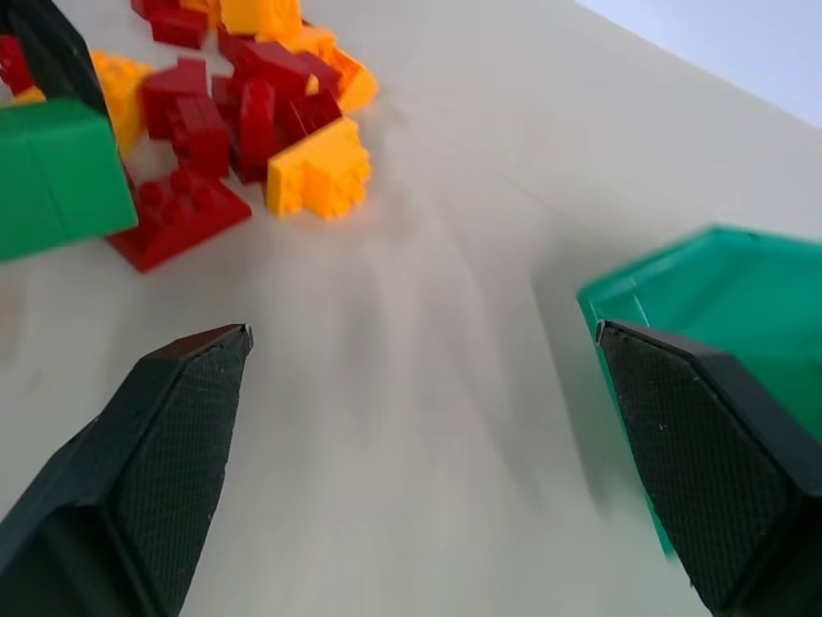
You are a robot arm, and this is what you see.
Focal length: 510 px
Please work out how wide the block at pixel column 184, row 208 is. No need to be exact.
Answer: Around 3 centimeters
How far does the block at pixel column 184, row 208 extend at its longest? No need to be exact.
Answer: Around 6 centimeters
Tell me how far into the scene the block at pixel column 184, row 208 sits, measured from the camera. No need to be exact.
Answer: Around 23 centimeters
